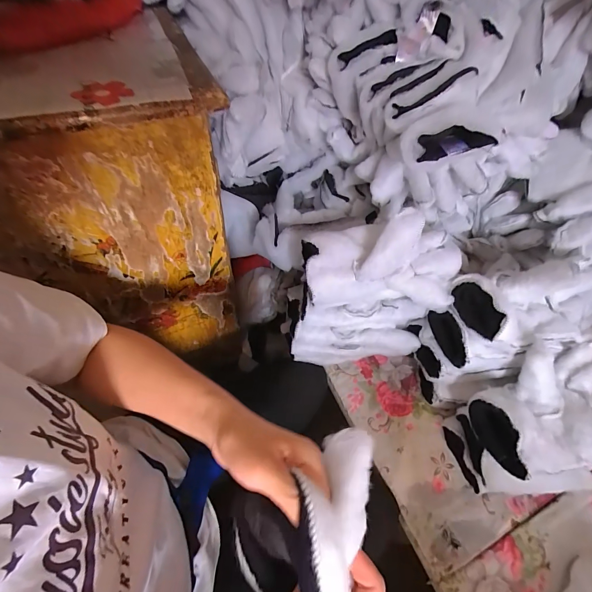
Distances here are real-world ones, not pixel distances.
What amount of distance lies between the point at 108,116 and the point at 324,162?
1.369 ft

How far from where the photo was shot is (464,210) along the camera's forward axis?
0.51m

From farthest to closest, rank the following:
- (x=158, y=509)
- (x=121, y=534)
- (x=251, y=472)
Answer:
(x=158, y=509)
(x=121, y=534)
(x=251, y=472)

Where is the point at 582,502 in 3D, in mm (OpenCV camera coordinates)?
(438, 316, 489)

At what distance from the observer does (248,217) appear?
0.63m

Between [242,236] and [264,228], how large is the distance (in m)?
0.12

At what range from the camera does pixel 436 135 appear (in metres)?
0.37

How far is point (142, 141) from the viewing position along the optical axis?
325 mm

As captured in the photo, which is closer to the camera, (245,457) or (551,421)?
(245,457)

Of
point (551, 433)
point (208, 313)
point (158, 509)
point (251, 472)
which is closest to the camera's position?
point (251, 472)

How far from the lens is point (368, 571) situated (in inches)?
8.68

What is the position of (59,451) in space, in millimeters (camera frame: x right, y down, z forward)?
(-163, 107, 221)

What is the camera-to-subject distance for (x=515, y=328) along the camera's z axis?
1.425 ft

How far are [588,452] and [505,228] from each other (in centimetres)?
37.4

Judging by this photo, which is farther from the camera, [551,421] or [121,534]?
[551,421]

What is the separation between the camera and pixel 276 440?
0.800 feet

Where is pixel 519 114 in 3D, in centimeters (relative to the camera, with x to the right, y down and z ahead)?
(29.5, -23.9, 42.2)

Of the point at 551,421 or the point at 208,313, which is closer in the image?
the point at 551,421

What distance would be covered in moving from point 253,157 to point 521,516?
685mm

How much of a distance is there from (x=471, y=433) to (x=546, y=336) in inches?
6.98

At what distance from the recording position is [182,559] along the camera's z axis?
33.4 centimetres

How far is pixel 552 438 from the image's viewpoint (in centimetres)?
42.1

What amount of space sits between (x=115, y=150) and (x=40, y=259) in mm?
170
